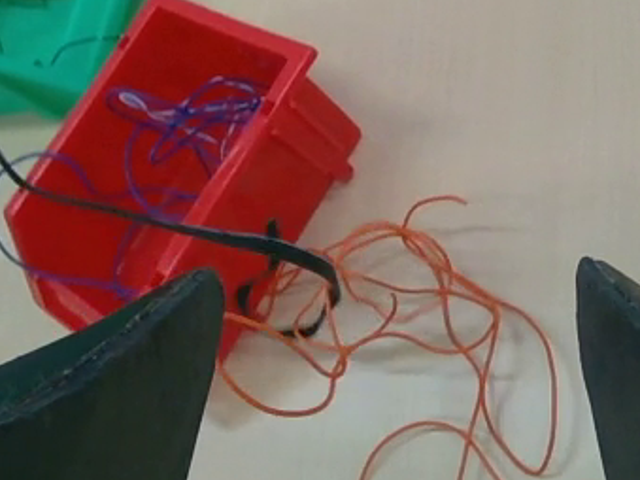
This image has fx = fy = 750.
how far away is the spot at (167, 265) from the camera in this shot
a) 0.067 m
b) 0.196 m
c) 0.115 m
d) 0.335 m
d) 0.335 m
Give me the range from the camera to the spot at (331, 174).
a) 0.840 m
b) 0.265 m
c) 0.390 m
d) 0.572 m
c) 0.390 m
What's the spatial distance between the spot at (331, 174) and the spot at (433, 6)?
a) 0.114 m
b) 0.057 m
a) 0.114 m
